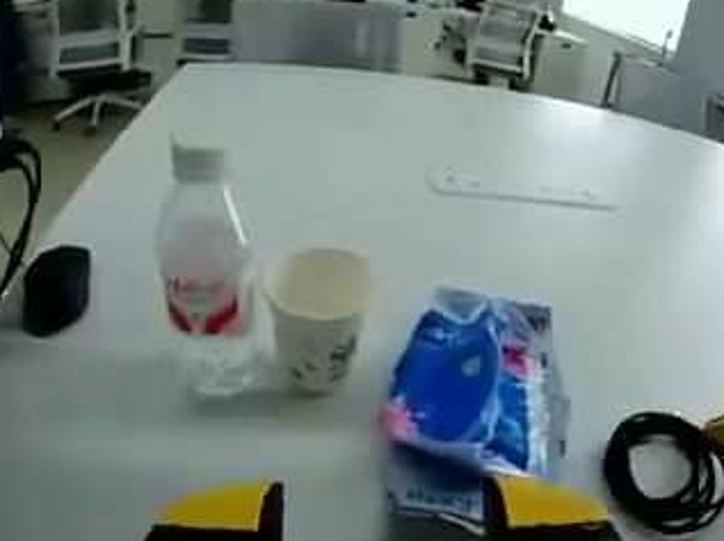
Q1. Which way should a wrist camera swing, left or right, to re-center its view from the paper cup at pixel (x=316, y=293) to the blue plastic packet at pixel (x=478, y=402)?
A1. right

Q2. Seen from the camera, which direction should I sweep my arm to get from the paper cup at pixel (x=316, y=293) over to the blue plastic packet at pixel (x=478, y=402): left or right?
A2. right

Q3. Cutting away the image from the top down, is the blue plastic packet at pixel (x=478, y=402) gone before the paper cup at pixel (x=316, y=293)?
A3. no

